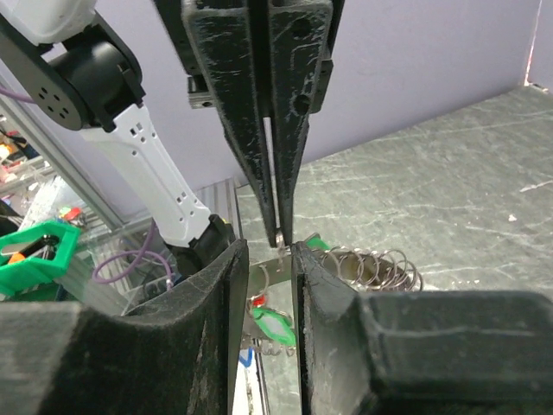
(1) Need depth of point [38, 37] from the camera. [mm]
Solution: Roughly 293 millimeters from the viewpoint.
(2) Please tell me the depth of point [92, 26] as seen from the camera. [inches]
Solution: It's 12.6 inches away.
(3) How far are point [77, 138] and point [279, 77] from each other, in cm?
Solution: Around 68.7 centimeters, point to point.
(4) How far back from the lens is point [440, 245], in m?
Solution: Around 0.532 meters.
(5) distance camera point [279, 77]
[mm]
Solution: I'd say 134 millimeters.
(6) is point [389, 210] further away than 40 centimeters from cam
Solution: yes
